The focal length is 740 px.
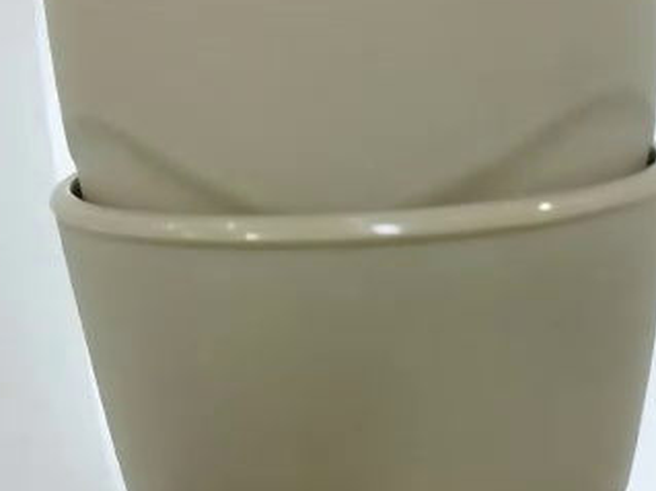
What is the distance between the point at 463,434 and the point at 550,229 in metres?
0.022

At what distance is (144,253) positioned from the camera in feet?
0.220

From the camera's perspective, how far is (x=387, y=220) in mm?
62

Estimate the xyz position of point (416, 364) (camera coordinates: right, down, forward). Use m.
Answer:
(0.008, 0.011, 0.066)

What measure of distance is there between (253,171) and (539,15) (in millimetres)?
29

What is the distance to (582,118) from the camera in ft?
0.217

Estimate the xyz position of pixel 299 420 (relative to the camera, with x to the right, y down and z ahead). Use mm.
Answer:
(-3, 17, 69)

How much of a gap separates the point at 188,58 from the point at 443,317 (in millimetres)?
32

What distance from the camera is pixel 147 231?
0.067 metres

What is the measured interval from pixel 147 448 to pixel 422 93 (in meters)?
0.050

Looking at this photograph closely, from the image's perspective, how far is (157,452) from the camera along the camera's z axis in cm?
7.9

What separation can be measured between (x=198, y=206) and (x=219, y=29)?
0.053ft

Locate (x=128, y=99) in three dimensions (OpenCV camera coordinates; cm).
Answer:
(-1.9, -1.4, 6.6)

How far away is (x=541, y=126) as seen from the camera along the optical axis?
0.211 ft

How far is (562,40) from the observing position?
63 millimetres

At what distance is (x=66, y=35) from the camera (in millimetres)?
70

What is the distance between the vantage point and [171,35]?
0.062 m
